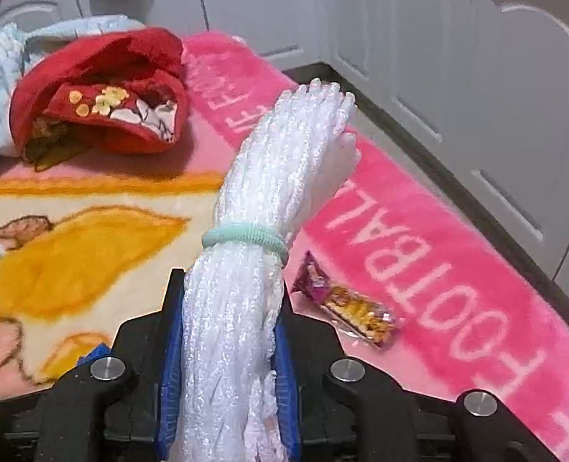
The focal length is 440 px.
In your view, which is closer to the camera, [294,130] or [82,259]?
[294,130]

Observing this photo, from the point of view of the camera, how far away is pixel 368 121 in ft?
4.766

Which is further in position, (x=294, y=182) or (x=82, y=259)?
(x=82, y=259)

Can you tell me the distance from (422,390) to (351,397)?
193mm

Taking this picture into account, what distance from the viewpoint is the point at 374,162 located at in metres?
0.409

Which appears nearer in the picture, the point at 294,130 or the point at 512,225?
the point at 294,130

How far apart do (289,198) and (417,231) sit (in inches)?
9.53

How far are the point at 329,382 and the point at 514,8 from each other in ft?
2.723

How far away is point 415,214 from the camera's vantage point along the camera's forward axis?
356 mm

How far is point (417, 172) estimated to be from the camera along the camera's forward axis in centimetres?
125.6

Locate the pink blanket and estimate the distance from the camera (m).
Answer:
(446, 251), 0.323 m

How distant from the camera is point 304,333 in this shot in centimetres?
10.0

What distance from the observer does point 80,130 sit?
1.536ft

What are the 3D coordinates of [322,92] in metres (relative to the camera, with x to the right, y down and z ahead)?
(0.014, -0.046, 0.144)

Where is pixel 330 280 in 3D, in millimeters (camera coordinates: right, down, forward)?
(31, 33, 293)

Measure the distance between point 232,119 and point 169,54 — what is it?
4.13 inches

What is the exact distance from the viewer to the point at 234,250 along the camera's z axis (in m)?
0.112

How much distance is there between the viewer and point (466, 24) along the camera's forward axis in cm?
80.9
